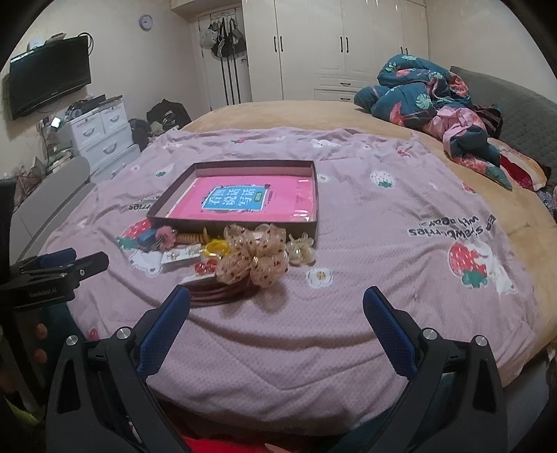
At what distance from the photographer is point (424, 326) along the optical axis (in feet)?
0.635

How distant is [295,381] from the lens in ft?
0.575

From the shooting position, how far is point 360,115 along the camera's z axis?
1102mm

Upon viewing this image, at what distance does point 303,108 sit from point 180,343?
140.6 cm

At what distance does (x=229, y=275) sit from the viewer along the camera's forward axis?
23.2 cm

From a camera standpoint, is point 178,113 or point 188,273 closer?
point 188,273

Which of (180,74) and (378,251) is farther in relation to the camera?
(180,74)

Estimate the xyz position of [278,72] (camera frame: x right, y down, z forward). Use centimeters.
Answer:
(1.9, -194.0, 213.5)

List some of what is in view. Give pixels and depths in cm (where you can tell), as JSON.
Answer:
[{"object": "beige dotted bow", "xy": [254, 258], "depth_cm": 26.5}, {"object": "shallow brown box", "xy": [313, 195]}]

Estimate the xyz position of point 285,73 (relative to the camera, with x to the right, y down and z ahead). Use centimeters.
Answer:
(10.6, -192.1, 214.1)

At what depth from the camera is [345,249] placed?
305mm

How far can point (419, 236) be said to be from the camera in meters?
0.305

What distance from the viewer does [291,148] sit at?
596 mm

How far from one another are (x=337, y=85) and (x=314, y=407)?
2.887 meters

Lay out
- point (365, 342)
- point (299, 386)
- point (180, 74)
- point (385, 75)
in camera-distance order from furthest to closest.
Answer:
1. point (180, 74)
2. point (385, 75)
3. point (365, 342)
4. point (299, 386)

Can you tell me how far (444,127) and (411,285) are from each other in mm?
964

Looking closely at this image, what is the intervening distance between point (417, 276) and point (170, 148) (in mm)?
834

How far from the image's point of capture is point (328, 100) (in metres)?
2.303
